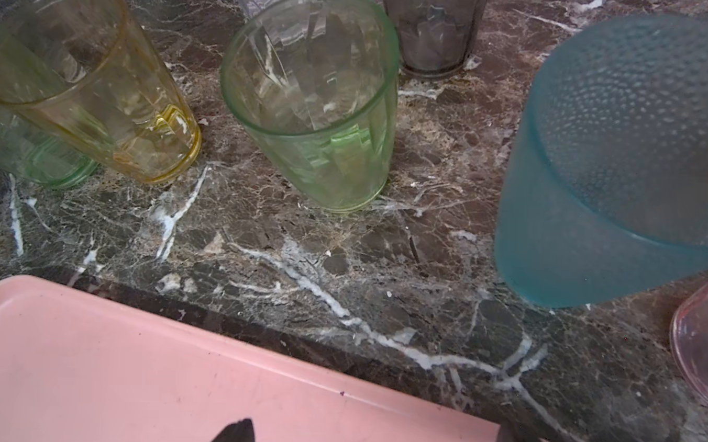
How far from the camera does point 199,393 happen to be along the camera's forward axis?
202mm

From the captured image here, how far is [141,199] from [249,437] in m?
0.228

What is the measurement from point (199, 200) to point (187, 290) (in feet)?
0.201

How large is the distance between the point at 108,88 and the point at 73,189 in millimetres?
134

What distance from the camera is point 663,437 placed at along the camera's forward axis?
6.22 inches

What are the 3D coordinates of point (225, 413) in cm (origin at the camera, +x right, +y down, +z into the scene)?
(-7.1, 10.1, 19.5)

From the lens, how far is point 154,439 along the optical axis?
196 millimetres

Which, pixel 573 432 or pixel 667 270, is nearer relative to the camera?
pixel 667 270

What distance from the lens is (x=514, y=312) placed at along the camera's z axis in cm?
19.3

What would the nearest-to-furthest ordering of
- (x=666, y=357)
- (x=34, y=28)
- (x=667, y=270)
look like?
(x=667, y=270) < (x=666, y=357) < (x=34, y=28)

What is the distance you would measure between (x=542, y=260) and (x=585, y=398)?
0.091m

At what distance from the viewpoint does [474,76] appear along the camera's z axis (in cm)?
26.3

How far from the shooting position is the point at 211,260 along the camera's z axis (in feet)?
0.782

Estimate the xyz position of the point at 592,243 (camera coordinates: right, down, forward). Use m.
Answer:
(0.071, 0.006, 0.101)

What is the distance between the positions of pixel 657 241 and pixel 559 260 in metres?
0.037

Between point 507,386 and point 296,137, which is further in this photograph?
point 507,386

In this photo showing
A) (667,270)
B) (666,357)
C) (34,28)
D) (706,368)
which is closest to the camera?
(667,270)

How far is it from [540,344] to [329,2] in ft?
0.656

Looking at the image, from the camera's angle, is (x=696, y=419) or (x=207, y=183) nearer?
(x=696, y=419)

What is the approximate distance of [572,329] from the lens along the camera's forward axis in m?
0.184

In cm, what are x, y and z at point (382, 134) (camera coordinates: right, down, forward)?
(1.4, -4.0, 17.7)

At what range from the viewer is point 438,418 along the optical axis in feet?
0.557

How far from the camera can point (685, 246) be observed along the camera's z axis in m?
0.087
